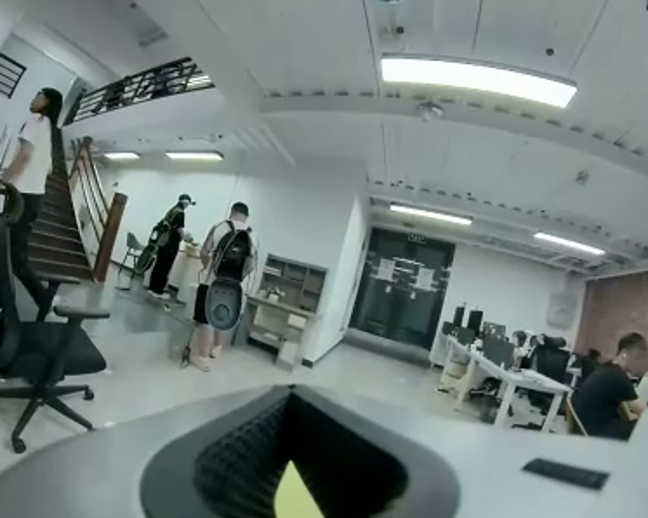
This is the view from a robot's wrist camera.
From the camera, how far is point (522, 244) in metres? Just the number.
4.58

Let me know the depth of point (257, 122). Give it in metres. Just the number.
2.57

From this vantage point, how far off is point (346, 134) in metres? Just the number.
2.86

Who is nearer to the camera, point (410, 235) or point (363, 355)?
point (363, 355)

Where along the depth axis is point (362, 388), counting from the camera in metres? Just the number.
2.93

